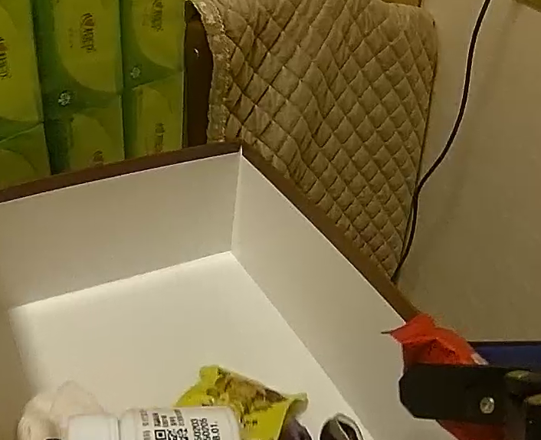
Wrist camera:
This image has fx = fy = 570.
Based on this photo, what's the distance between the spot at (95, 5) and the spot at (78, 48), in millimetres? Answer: 39 mm
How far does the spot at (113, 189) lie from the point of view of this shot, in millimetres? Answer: 426 mm
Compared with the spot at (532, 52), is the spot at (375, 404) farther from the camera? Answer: nope
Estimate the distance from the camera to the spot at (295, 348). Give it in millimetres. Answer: 450 mm
